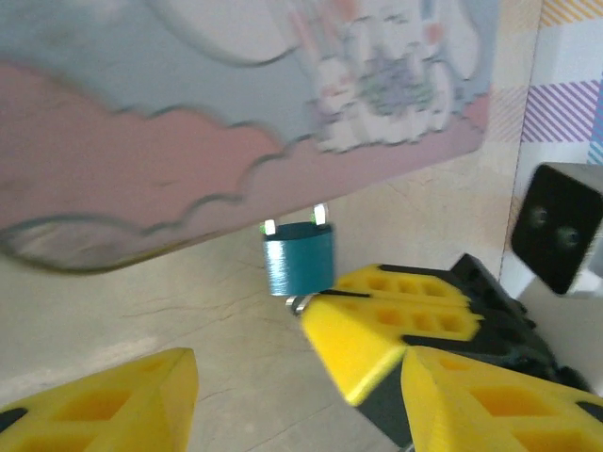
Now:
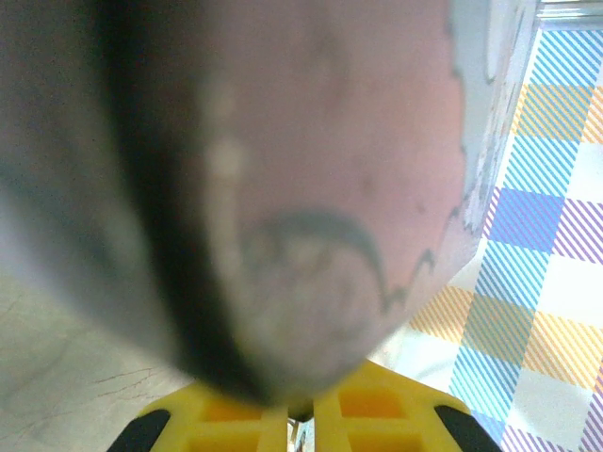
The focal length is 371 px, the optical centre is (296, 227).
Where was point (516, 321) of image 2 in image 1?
out of view
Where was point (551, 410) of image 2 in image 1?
out of view
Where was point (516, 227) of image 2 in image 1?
out of view
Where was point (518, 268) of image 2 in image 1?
out of view
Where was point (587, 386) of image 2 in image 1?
out of view
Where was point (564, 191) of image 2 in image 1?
out of view
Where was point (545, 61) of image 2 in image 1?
out of view
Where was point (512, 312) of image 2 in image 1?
out of view
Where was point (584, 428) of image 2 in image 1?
out of view
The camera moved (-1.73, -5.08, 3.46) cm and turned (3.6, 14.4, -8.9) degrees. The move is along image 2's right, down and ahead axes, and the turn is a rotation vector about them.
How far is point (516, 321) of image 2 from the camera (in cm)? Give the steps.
Same point in image 1: out of view, so can't triangulate
Depth ≈ 56.3 cm
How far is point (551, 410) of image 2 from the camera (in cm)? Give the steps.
Same point in image 1: out of view, so can't triangulate
Depth ≈ 53.0 cm
